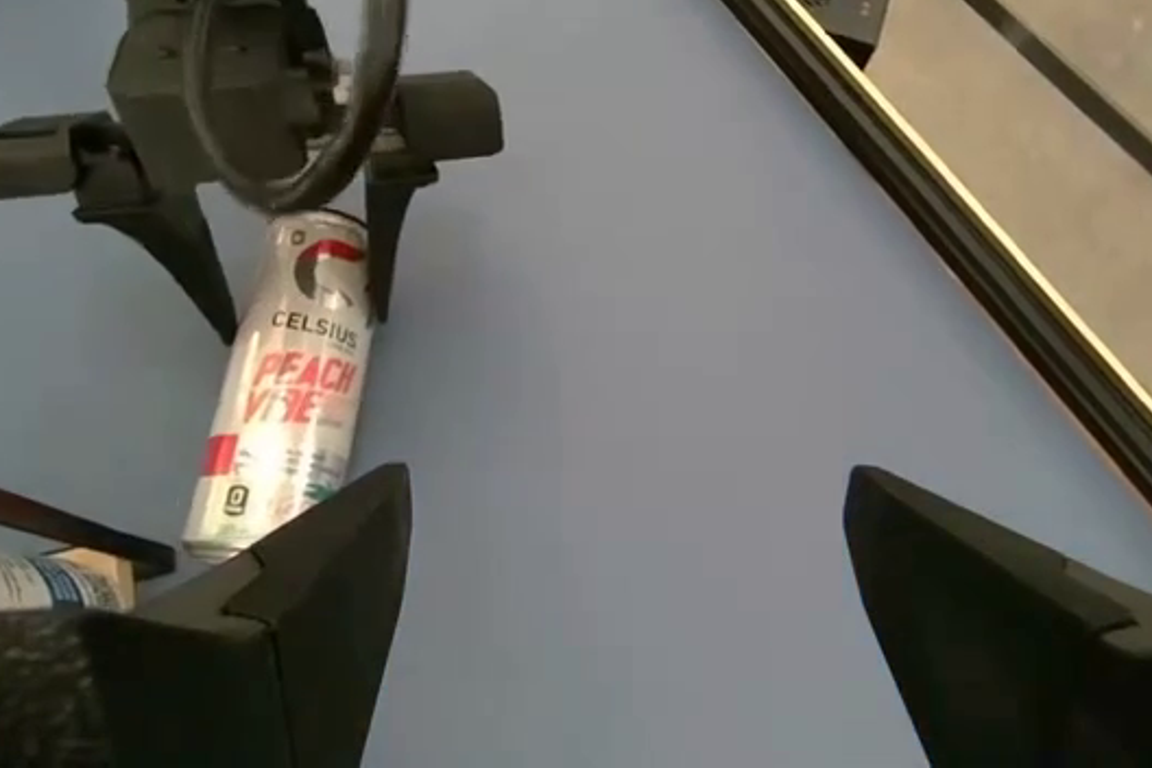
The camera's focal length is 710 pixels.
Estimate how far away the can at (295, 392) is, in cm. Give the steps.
Real span ~ 5.5 cm
Endpoints: (227, 375), (358, 408)
Apparent span = sqrt((358 - 227)**2 + (408 - 375)**2) = 135 px
Distance from the camera = focal length * real span / apparent span = 710 * 5.5 / 135 = 28.9 cm
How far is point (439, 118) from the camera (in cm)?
26.6
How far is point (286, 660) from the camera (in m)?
0.07
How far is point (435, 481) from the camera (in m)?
0.33
